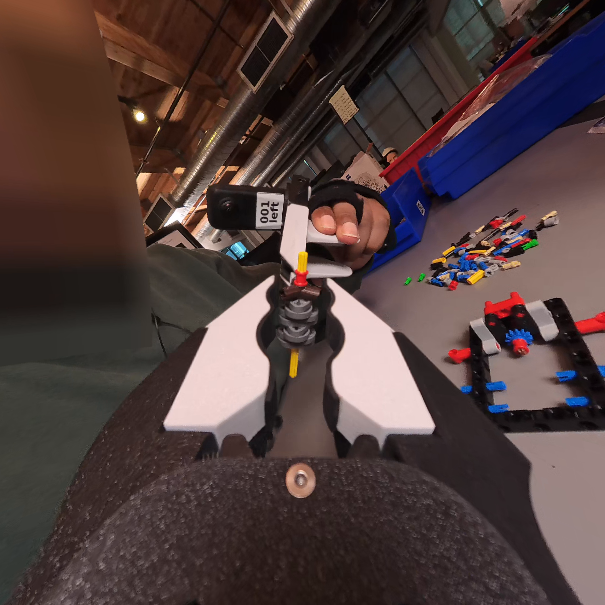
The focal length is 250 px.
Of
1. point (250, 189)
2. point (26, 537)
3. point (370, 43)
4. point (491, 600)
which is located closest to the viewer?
point (491, 600)

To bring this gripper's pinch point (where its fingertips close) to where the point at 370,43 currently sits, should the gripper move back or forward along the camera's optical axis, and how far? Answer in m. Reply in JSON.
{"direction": "forward", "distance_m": 4.473}

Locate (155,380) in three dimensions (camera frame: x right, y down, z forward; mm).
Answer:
(-43, 23, 74)

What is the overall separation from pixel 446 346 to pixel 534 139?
0.498 m

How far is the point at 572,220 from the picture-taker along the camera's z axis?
230 millimetres

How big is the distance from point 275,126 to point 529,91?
5511 mm

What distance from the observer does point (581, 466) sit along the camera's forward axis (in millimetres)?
107

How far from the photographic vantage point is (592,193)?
0.239 metres

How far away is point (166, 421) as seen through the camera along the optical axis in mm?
64

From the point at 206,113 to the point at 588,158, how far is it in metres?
4.798

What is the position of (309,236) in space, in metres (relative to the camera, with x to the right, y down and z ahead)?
(0.005, -0.046, 0.178)

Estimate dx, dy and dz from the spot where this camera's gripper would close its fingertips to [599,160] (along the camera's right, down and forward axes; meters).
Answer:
(0.322, -0.140, 0.122)

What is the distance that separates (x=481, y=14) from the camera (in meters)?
4.685

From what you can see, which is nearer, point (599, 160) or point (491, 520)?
point (491, 520)

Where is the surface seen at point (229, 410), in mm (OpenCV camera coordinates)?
(-19, 28, 66)

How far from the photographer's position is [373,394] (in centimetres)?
7.1

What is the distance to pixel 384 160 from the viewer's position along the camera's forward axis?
7.314 ft

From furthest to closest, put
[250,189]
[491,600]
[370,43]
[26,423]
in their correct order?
[370,43] → [250,189] → [26,423] → [491,600]

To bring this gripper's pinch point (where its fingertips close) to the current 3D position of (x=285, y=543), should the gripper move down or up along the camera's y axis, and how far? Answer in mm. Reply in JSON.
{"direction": "down", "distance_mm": 54}

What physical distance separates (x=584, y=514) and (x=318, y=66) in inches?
242.29

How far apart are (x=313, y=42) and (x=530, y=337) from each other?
5844 millimetres

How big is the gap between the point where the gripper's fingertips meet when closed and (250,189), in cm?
16.2

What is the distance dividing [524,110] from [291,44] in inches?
142.95

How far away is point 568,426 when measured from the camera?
11.7cm

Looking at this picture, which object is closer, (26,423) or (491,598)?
(491,598)

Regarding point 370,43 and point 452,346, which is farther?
point 370,43

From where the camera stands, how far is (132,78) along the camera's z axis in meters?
2.761
